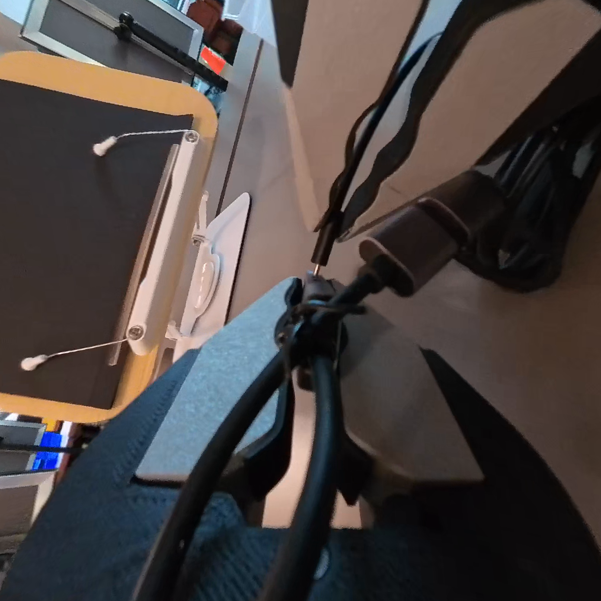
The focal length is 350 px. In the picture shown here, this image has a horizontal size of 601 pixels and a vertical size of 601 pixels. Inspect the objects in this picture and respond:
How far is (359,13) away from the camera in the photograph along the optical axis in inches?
3.27

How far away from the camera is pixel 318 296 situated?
0.344ft

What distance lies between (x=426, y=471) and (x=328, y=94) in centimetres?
9.7

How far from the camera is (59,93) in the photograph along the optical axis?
0.363 metres

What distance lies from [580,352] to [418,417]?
79mm

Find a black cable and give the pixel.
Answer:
(320, 417)

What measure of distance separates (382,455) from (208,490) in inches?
1.28

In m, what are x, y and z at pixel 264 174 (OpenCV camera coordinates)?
(-0.040, -0.147, 0.419)

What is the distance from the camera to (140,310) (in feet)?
0.955

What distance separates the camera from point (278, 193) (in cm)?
36.9

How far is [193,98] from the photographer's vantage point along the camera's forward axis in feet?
1.229

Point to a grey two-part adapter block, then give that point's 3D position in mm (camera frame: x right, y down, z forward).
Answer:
(414, 241), at (26, -13, 79)

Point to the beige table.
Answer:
(571, 417)

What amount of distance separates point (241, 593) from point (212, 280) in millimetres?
409

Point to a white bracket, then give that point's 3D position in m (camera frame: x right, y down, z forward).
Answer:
[165, 246], at (-0.114, -0.045, 0.306)

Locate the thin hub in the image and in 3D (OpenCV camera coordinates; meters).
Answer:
(314,285), at (0.005, -0.004, 0.115)

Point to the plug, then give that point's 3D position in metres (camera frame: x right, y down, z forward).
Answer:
(322, 250), at (0.010, -0.020, 0.145)

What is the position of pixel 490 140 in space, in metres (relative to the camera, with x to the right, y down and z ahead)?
(0.055, -0.046, 0.101)

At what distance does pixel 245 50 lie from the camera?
70.1cm

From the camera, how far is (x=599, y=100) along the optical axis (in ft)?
0.399
